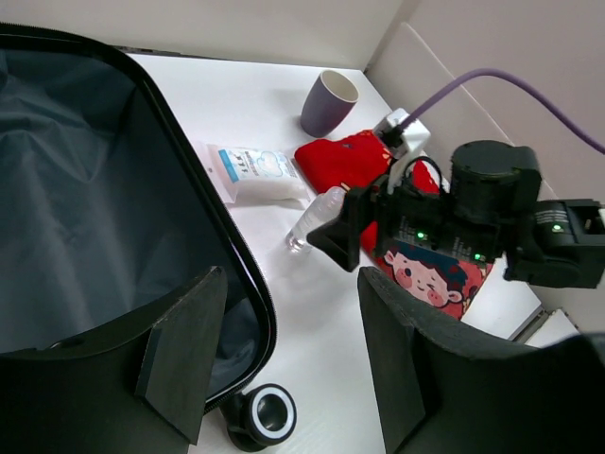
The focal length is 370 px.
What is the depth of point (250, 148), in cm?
55.2
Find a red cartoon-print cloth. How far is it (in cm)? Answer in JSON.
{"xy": [444, 281], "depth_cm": 62.2}
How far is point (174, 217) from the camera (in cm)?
40.9
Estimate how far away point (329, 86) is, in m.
0.68
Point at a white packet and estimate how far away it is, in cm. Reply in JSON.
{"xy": [252, 174], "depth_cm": 52.3}
